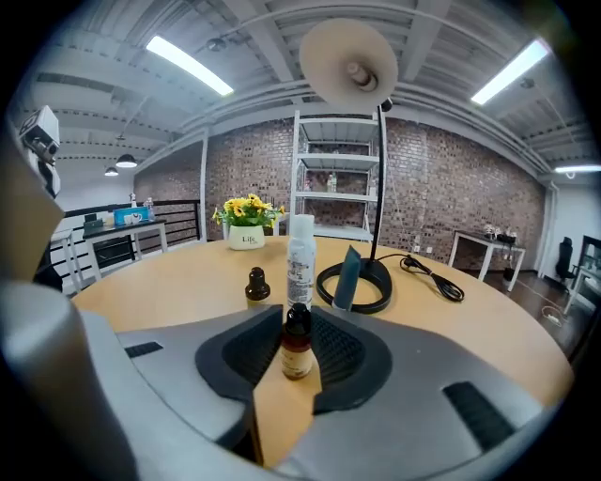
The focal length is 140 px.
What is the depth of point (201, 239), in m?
2.87
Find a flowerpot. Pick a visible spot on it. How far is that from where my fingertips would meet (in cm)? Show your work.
Where the fingertips would meet: at (288, 301), depth ≈ 10.7 cm
Flowerpot: at (246, 241), depth ≈ 45.6 cm
Ahead = object depth - fingertip depth = 45.6 - 10.7 = 34.9 cm
Right of the fingertips ≈ -16.3 cm
Down from the fingertips ≈ -2.8 cm
Distance = sqrt(ahead^2 + right^2 + down^2) = sqrt(34.9^2 + (-16.3)^2 + (-2.8)^2) = 38.6 cm
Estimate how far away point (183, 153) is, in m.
2.84
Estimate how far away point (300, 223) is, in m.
0.18
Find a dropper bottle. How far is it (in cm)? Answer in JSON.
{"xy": [298, 350], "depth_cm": 10.1}
